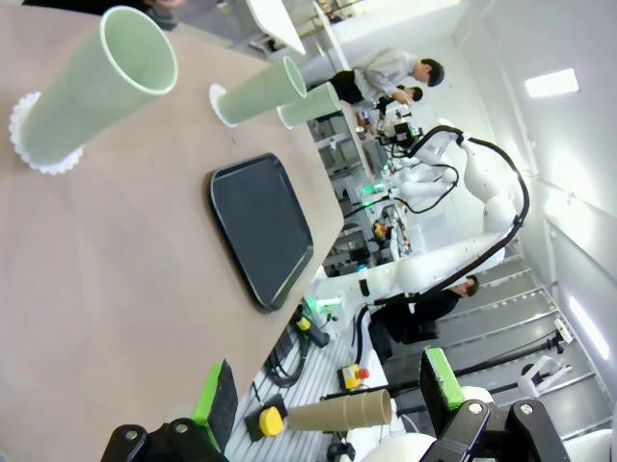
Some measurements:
Depth to the spot at pixel <7, 296>, please. In inches, please. Tell me briefly.
Around 8 inches.
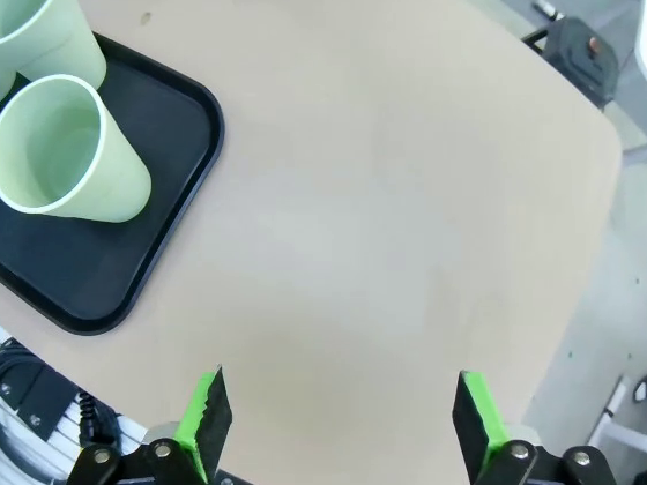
Depth to the spot at pixel <239, 94>, please. In inches, please. Tell me briefly.
Around 15 inches.
